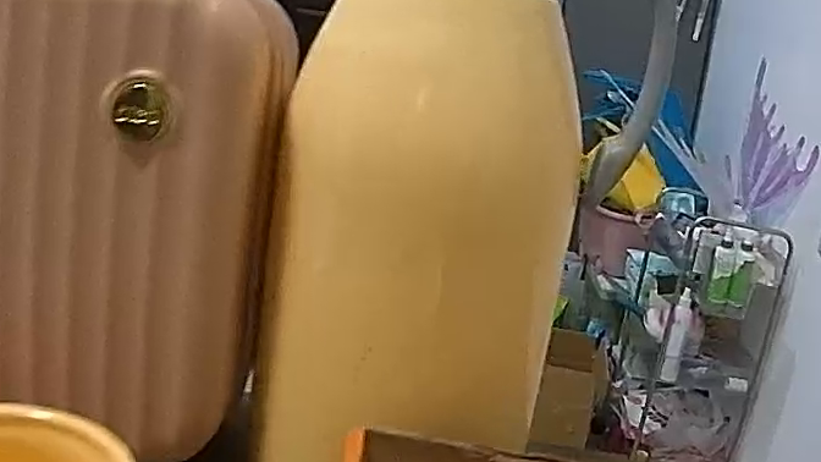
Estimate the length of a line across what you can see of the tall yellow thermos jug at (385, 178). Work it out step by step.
True span ≈ 13.3 cm
Edges: (281, 153), (570, 223)
Apparent span = √((570 - 281)² + (223 - 153)²) = 297 px
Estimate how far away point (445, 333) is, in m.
0.393
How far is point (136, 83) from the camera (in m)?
0.359
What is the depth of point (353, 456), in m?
0.341
